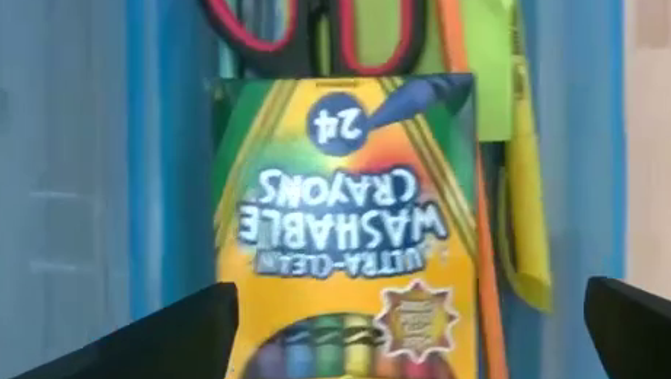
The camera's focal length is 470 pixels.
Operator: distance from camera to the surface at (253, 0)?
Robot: The surface at (253, 0) sits about 161 mm away.
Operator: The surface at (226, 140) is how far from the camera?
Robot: The surface at (226, 140) sits about 125 mm away.
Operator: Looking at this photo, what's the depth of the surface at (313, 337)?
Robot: Roughly 120 mm.
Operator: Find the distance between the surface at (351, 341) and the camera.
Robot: 120 mm, roughly.
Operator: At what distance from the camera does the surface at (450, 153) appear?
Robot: It's about 123 mm away.
